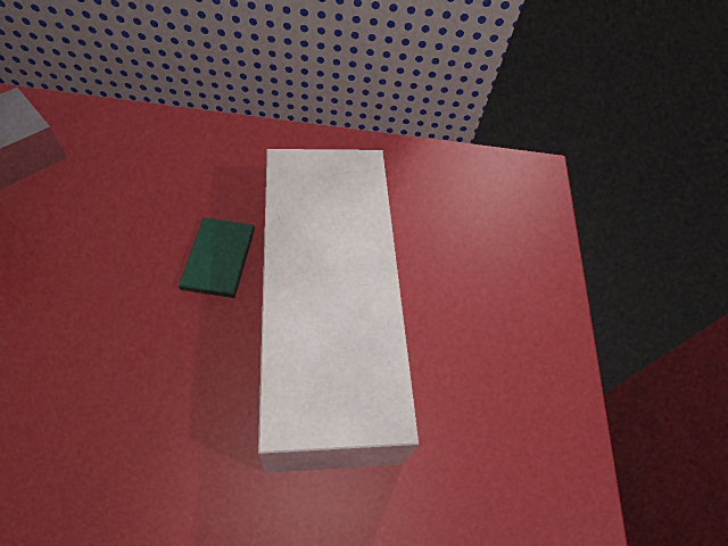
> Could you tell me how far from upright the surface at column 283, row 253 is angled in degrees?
~90°
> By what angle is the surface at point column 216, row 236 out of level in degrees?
~0°
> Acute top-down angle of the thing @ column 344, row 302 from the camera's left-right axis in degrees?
~86°
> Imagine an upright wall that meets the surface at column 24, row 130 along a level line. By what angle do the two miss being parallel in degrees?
~89°
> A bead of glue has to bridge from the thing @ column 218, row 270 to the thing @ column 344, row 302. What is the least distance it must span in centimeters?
~1.2 cm
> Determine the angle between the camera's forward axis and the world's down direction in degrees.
~31°
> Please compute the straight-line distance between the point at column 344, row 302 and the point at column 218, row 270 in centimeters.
~10.5 cm
